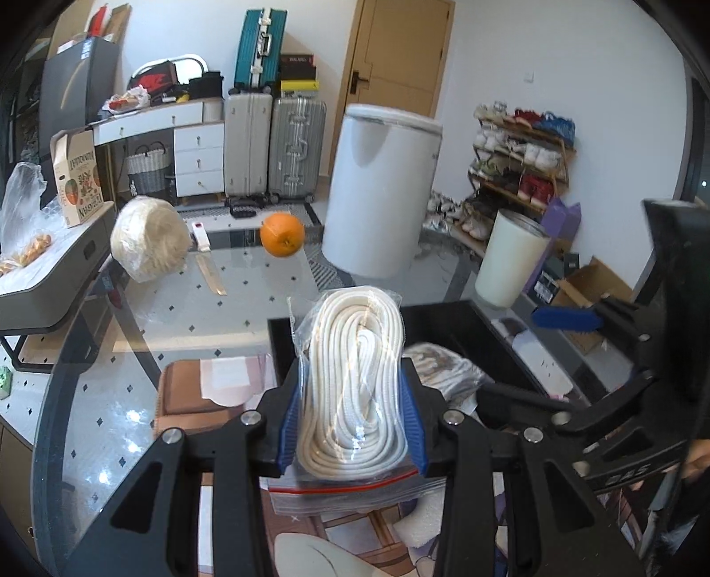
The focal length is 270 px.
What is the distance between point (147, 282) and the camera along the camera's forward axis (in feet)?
0.940

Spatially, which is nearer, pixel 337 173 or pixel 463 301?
pixel 463 301

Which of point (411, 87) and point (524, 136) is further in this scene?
point (411, 87)

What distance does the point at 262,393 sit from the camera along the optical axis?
0.205 m

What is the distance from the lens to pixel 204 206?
5.292 feet

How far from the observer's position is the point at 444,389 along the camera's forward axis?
163mm

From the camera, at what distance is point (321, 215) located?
66.26 inches

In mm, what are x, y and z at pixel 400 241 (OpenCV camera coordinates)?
(63, -73, 362)

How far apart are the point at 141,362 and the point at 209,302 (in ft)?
0.354

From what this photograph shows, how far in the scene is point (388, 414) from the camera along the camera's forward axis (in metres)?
0.103

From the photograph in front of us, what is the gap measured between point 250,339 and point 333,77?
225.8cm

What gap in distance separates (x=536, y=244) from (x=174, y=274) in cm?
47.2

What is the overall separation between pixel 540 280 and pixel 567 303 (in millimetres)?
225

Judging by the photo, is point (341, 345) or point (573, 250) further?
point (573, 250)

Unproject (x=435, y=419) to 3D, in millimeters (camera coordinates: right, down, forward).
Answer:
(26, 39, 77)

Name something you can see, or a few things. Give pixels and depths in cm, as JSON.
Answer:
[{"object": "black box", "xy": [466, 324], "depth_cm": 23.1}]

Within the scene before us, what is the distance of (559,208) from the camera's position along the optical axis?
1.036 meters

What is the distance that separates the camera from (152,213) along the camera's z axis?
267 millimetres
